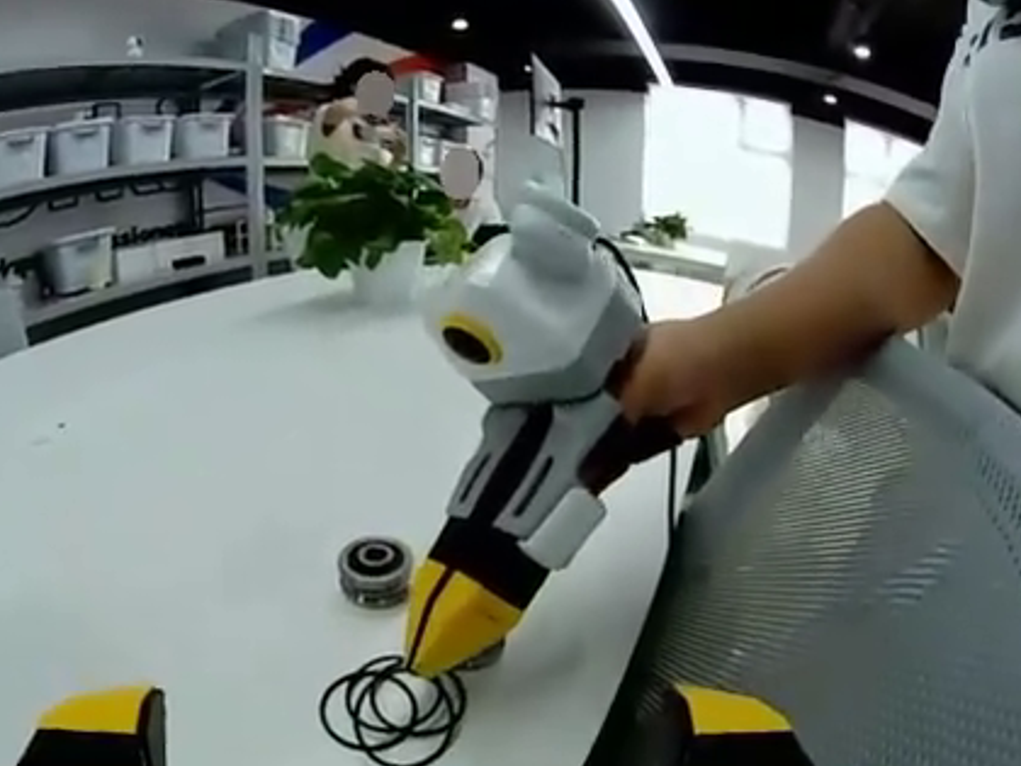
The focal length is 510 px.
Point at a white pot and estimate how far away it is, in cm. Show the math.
Location: (387, 288)
Edge pixels: (353, 274), (421, 274)
Size in pixels = 421 − 353 = 68 px
True size ≈ 12.9 cm
Distance from the camera = focal length × true size / size in pixels = 510 × 12.9 / 68 = 96.8 cm
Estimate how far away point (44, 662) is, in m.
0.209
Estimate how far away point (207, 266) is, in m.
2.180
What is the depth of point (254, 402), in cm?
52.7
